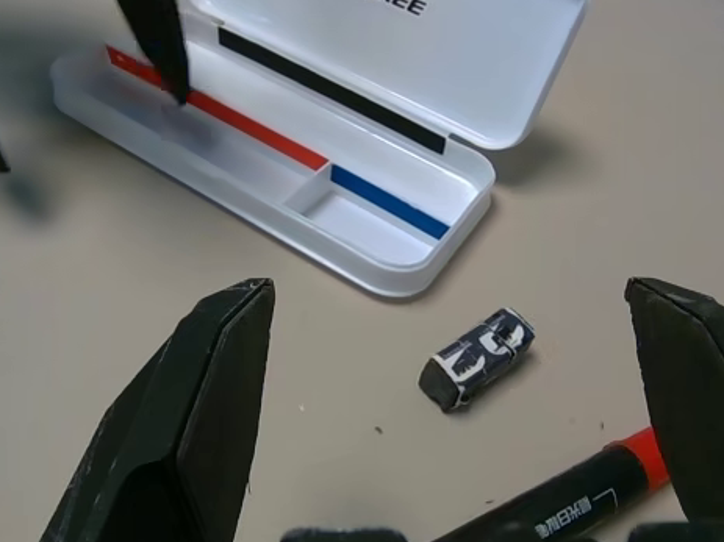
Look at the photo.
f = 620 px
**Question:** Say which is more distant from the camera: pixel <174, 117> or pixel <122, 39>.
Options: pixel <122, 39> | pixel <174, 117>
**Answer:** pixel <122, 39>

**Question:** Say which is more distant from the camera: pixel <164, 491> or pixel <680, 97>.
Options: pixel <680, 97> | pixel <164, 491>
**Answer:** pixel <680, 97>

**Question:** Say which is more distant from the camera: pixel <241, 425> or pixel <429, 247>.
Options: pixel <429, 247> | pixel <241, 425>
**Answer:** pixel <429, 247>

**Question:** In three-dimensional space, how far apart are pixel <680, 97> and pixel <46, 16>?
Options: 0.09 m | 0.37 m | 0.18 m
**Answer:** 0.37 m

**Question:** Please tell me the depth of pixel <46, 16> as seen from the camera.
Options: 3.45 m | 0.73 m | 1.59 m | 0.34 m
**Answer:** 0.34 m

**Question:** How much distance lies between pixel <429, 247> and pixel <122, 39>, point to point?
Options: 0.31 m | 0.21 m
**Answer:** 0.21 m

